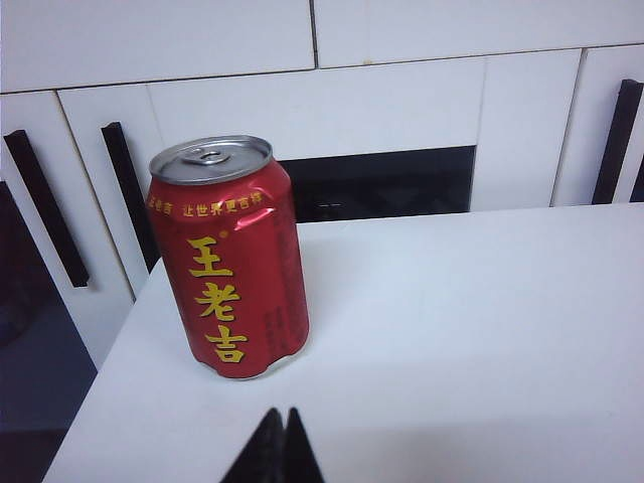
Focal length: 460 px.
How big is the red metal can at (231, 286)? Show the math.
Real size ~ 11.9 cm
Edge pixels: (210, 137), (244, 378)
Size in the image = sqrt((244 - 210)**2 + (378 - 137)**2) = 243 px
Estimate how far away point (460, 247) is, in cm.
32.8
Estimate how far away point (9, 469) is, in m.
0.64
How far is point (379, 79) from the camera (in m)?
0.35
